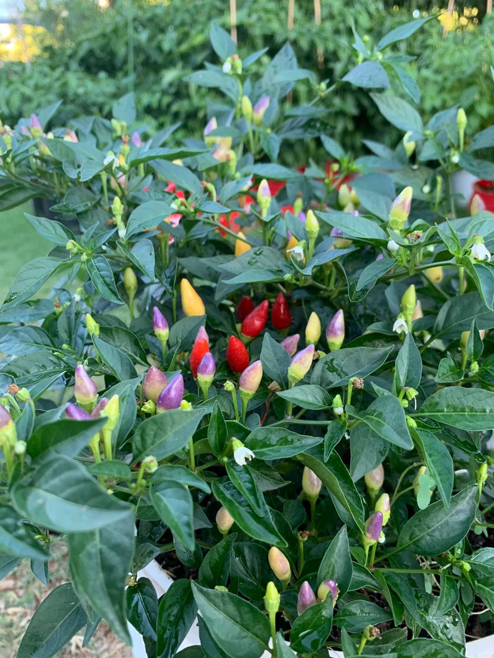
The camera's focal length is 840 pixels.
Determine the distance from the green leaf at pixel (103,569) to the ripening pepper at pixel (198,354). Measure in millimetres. 157
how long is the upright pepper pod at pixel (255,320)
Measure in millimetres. 26
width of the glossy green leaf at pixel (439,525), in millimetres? 24
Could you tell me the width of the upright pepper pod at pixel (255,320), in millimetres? 12
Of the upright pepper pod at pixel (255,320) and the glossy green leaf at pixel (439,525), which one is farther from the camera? upright pepper pod
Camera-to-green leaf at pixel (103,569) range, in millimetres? 325
